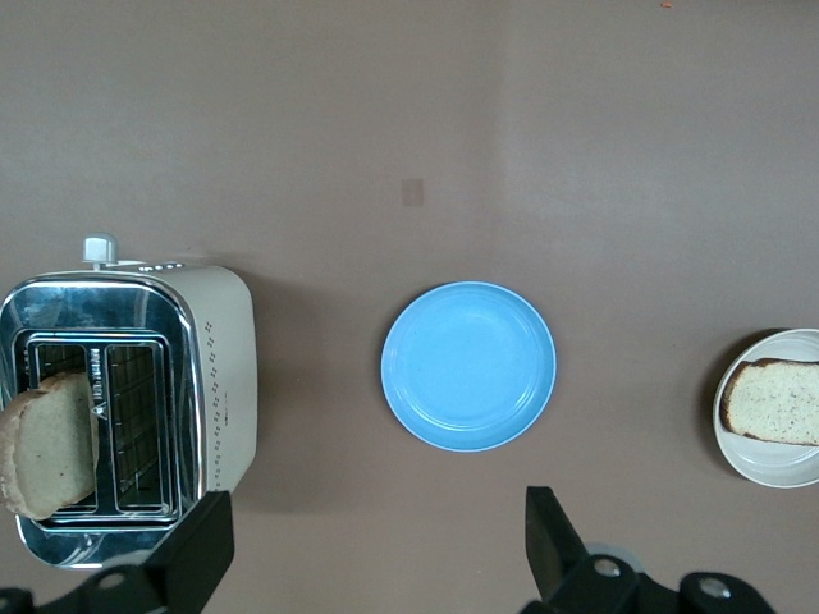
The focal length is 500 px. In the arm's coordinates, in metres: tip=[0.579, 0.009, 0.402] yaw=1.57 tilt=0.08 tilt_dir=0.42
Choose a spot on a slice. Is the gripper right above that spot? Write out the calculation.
Slice: at (49, 440)
Where the gripper would land: (393, 310)
Gap right in the image ≈ -0.261 m
Gap up in the image ≈ -0.063 m
Image right, in the arm's axes = (cos(yaw), sin(yaw)) = (cos(1.57), sin(1.57)) = (0.001, 1.000)
Image up, in the arm's axes = (-sin(yaw), cos(yaw)) = (-1.000, 0.001)
Move = gap right × image right + gap up × image up = -0.261 × (0.001, 1.000) + (-0.063) × (-1.000, 0.001) = (0.063, -0.261) m
Goal = tip + move = (0.579, 0.009) + (0.063, -0.261) = (0.642, -0.252) m
Length of the move = √(0.063² + (-0.261)²) = 0.268 m
Lined up (within 0.02 m)? 0.268 ≥ 0.02, so no
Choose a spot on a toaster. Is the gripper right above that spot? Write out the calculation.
Toaster: at (160, 333)
Where the gripper would land: (393, 310)
Gap right in the image ≈ -0.178 m
Gap up in the image ≈ 0.015 m, ignoring height (the point only appears below the landing spot because of the viewpoint)
Image right, in the arm's axes = (cos(yaw), sin(yaw)) = (cos(1.57), sin(1.57)) = (0.001, 1.000)
Image up, in the arm's axes = (-sin(yaw), cos(yaw)) = (-1.000, 0.001)
Move = gap right × image right + gap up × image up = -0.178 × (0.001, 1.000) + 0.015 × (-1.000, 0.001) = (-0.015, -0.178) m
Goal = tip + move = (0.579, 0.009) + (-0.015, -0.178) = (0.564, -0.169) m
Length of the move = √((-0.015)² + (-0.178)²) = 0.179 m
Lined up (within 0.02 m)? 0.179 ≥ 0.02, so no
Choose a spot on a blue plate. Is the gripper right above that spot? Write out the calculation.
Blue plate: at (467, 358)
Where the gripper would land: (393, 310)
Gap right in the image ≈ 0.084 m
Gap up in the image ≈ -0.058 m
Image right, in the arm's axes = (cos(yaw), sin(yaw)) = (cos(1.57), sin(1.57)) = (0.001, 1.000)
Image up, in the arm's axes = (-sin(yaw), cos(yaw)) = (-1.000, 0.001)
Move = gap right × image right + gap up × image up = 0.084 × (0.001, 1.000) + (-0.058) × (-1.000, 0.001) = (0.058, 0.084) m
Goal = tip + move = (0.579, 0.009) + (0.058, 0.084) = (0.637, 0.093) m
Length of the move = √(0.058² + 0.084²) = 0.102 m
Lined up (within 0.02 m)? 0.102 ≥ 0.02, so no
